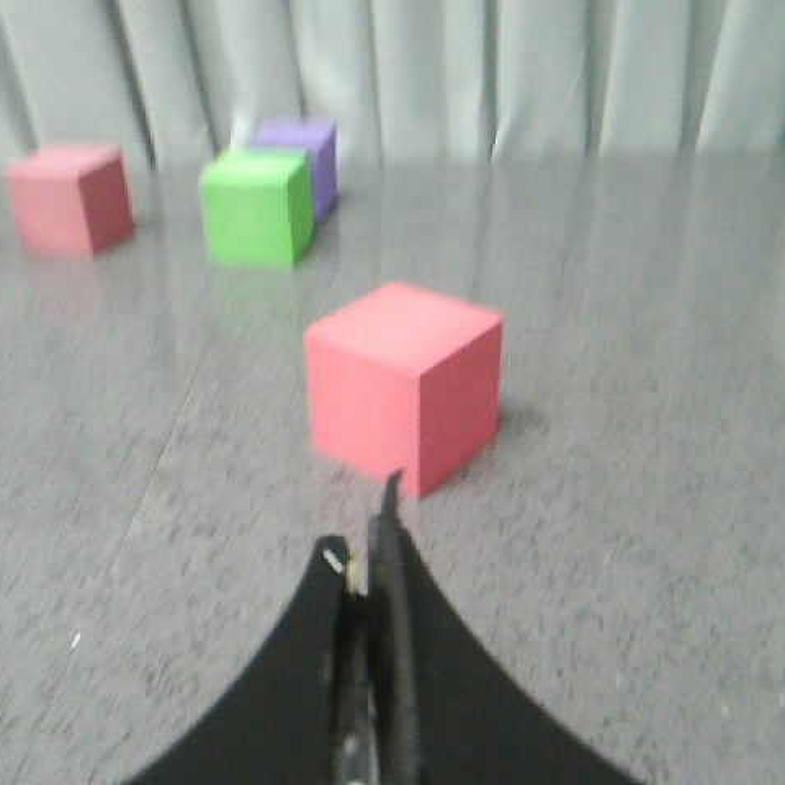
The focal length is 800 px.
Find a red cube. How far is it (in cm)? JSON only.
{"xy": [404, 363], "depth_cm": 31.3}
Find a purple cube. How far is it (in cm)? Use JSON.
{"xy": [313, 134], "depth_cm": 62.8}
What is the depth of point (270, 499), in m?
0.339
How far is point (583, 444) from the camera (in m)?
0.363
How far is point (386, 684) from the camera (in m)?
0.084
